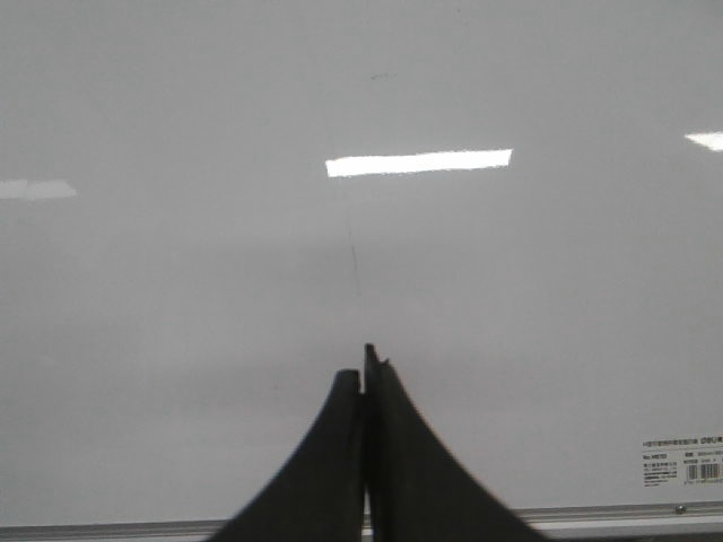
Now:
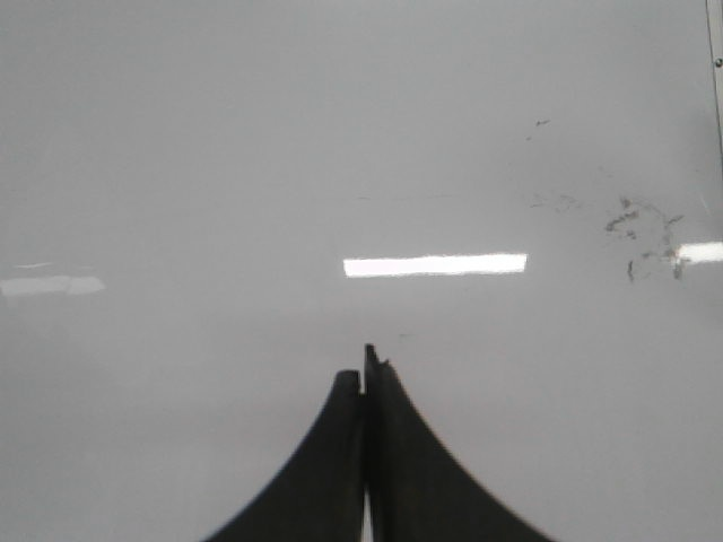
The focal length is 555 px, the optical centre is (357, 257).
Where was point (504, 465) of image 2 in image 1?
[502, 234]
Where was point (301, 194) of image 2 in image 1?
out of view
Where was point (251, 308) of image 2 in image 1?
[174, 44]
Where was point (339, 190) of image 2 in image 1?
out of view
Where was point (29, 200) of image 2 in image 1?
out of view
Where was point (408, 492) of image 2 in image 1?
on the gripper
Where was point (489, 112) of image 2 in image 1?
out of view
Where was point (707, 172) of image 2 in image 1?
out of view
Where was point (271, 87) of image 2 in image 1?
out of view
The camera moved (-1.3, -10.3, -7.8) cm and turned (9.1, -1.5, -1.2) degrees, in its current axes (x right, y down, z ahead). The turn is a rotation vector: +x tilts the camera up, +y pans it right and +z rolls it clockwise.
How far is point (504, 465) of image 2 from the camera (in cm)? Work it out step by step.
Match in image 1: (502, 234)
Lens distortion: small
With the camera's turn undone = (502, 234) rotated by (-9.1, 1.5, 1.2) degrees = (518, 326)
Parallax in y = 326 - 465 = -139 px
Pixels from centre = 326 - 257 = 69 px
Depth = (focal length * move down - pixels from centre * move ahead) / parallax = (555 * (-10.3) - 69 * (-7.8)) / (-139) = (-5716.5 - (-538.2)) / (-139) = -5178.3 / (-139) = 37.3 cm
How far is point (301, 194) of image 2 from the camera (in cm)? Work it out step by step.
Match in image 1: out of view, so can't triangulate
Estimated depth: about 40.2 cm
